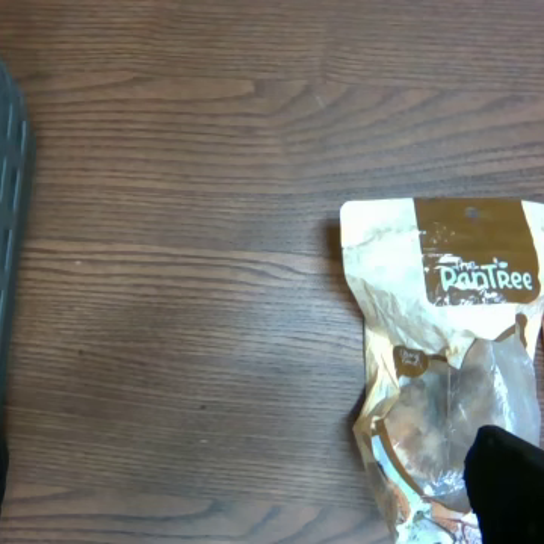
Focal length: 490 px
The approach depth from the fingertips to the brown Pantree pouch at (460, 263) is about 7.0 inches.
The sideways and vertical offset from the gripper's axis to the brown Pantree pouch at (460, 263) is 5.0 inches to the right and 1.7 inches down.
